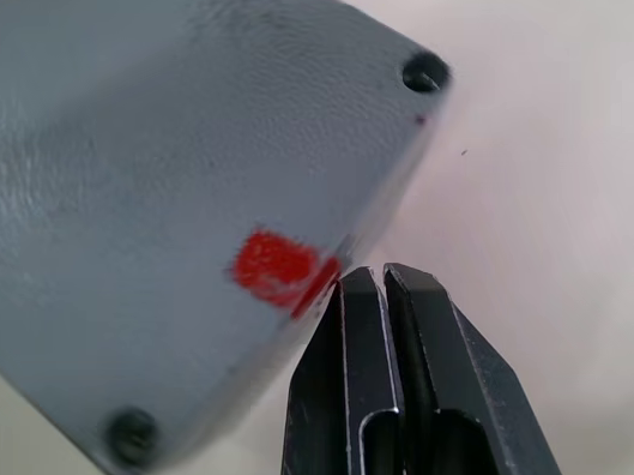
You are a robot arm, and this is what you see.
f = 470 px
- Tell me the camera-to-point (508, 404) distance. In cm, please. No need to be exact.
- ~6 cm
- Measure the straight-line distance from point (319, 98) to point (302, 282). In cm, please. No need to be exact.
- ~3 cm
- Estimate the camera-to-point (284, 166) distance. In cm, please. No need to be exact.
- ~8 cm
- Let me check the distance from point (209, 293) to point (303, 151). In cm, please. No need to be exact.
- ~3 cm
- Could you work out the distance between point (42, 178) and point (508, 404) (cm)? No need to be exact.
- ~8 cm
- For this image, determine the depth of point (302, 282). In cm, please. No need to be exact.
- ~7 cm
